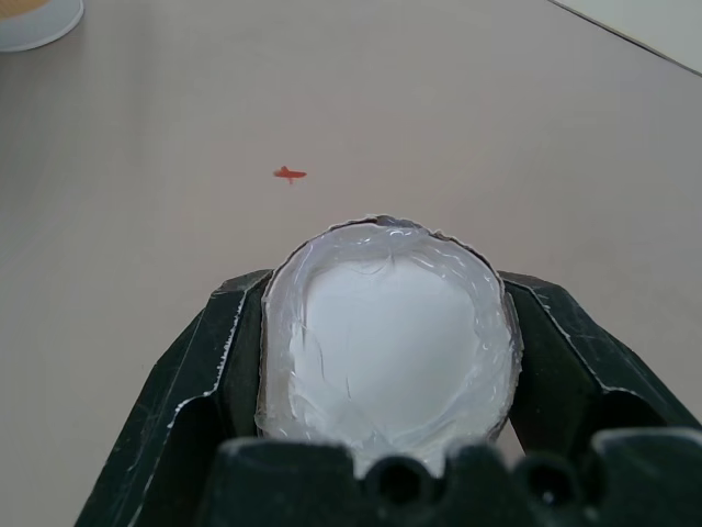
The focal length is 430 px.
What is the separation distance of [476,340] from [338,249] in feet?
0.111

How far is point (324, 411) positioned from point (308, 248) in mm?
34

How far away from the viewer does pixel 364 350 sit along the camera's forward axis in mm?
82

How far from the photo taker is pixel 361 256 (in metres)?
0.094

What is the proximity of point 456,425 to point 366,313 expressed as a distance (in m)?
0.026

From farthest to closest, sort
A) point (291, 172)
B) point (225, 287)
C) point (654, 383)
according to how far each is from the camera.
1. point (291, 172)
2. point (225, 287)
3. point (654, 383)

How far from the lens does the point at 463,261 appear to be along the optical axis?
3.57 inches

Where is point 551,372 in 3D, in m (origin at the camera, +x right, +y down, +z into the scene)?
(0.032, 0.018, 0.068)

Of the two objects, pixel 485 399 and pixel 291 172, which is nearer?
pixel 485 399

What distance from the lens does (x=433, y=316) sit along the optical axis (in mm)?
84

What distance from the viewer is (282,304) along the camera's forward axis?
8.5 centimetres

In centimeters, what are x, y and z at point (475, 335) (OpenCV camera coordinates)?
(2.4, 1.4, 8.1)

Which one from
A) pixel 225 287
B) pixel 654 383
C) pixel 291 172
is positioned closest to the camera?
pixel 654 383

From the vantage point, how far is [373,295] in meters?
0.088

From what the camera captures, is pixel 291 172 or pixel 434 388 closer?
pixel 434 388

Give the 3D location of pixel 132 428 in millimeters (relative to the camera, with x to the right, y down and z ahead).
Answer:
(-29, 22, 57)

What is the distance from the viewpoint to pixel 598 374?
60 mm

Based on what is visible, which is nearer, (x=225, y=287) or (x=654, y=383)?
(x=654, y=383)

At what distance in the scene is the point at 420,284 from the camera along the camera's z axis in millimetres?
89

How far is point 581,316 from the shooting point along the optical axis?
0.070 meters

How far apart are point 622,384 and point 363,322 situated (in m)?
0.043

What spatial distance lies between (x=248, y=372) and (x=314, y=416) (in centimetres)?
1.4
